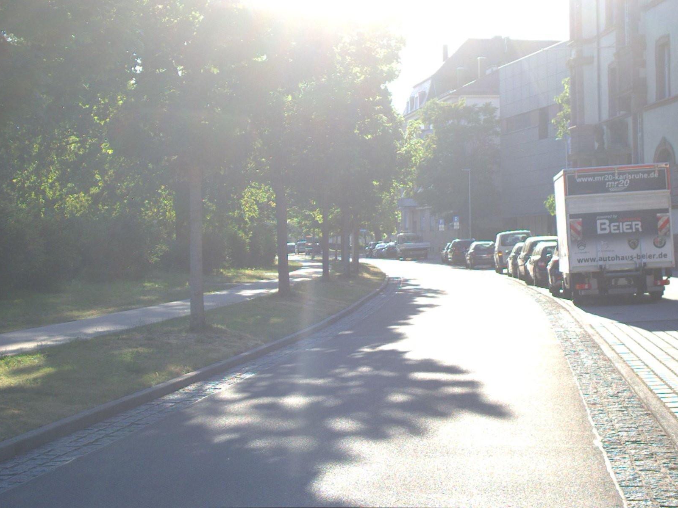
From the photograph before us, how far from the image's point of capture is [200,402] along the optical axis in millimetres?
14583

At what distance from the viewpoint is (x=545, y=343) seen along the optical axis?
21414mm

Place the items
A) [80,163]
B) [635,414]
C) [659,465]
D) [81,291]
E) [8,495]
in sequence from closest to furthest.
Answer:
[8,495]
[659,465]
[635,414]
[81,291]
[80,163]

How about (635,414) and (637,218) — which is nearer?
(635,414)

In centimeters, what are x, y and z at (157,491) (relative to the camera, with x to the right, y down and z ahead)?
(-111, 145, 891)

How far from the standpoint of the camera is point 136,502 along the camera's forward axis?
28.0ft

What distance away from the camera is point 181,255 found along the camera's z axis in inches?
2103

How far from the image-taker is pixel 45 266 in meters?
32.8

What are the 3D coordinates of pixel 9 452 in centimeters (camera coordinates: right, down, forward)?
(-238, 143, 1045)

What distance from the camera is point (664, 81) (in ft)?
195

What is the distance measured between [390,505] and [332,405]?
5.37 m

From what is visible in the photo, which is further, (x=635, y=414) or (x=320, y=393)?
(x=320, y=393)

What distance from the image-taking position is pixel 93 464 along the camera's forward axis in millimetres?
10355

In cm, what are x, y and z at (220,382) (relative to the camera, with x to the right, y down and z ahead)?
(-138, 148, 1686)

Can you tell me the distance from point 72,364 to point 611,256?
17591 millimetres

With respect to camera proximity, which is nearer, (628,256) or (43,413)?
(43,413)

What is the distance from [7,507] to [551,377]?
28.8 feet

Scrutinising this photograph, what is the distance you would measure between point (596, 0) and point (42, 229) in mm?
43656

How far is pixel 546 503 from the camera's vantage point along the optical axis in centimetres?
833

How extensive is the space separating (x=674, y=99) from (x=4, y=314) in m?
36.8

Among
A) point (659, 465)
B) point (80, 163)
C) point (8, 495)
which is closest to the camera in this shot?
point (8, 495)

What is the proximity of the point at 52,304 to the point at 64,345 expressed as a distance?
10.5 m

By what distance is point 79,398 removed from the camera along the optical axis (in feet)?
46.2
